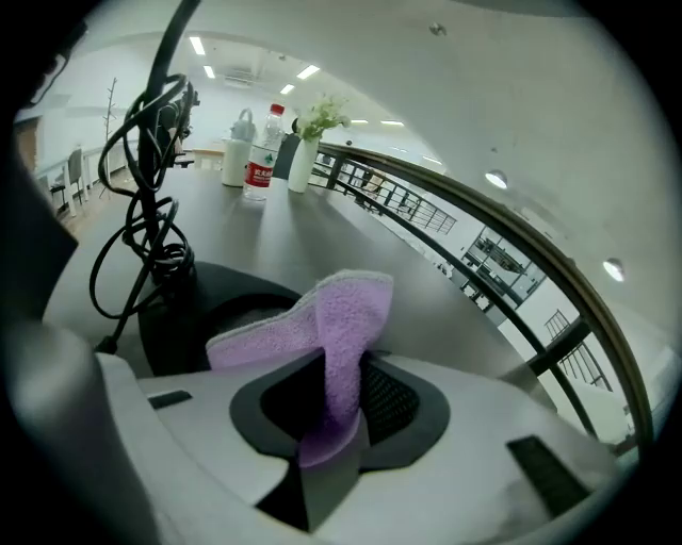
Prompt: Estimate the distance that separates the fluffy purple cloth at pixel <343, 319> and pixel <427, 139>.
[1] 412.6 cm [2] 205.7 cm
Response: [1]

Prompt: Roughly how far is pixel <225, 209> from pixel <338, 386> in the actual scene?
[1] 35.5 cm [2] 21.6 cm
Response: [1]

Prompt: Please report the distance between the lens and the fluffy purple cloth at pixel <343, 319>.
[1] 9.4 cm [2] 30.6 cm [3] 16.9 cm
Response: [1]

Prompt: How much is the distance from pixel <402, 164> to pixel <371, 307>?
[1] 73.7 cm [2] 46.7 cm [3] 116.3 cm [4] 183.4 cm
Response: [1]

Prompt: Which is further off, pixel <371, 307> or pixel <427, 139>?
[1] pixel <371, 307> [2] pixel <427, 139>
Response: [2]

